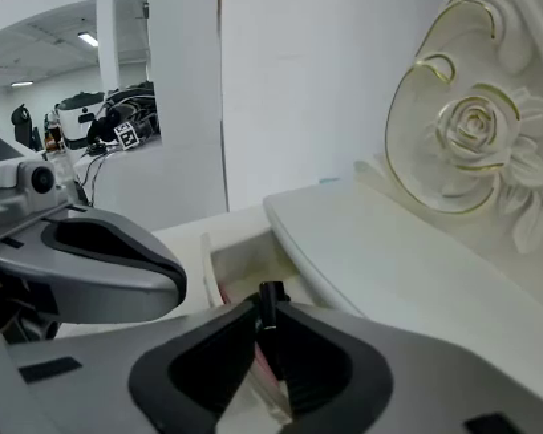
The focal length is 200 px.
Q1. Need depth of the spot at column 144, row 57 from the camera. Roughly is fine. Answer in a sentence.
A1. The camera depth at the spot at column 144, row 57 is 271 cm.

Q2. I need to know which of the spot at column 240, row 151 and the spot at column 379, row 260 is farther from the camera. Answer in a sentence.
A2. Comparing how far the spot at column 240, row 151 and the spot at column 379, row 260 are from the camera, the farther is the spot at column 240, row 151.

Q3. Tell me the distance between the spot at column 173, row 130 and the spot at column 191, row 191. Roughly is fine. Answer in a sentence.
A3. The spot at column 191, row 191 lies at a distance from the spot at column 173, row 130 of about 28 cm.

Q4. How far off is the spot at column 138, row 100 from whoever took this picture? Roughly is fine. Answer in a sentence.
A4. The distance between the camera and the spot at column 138, row 100 comes out to 69 cm.

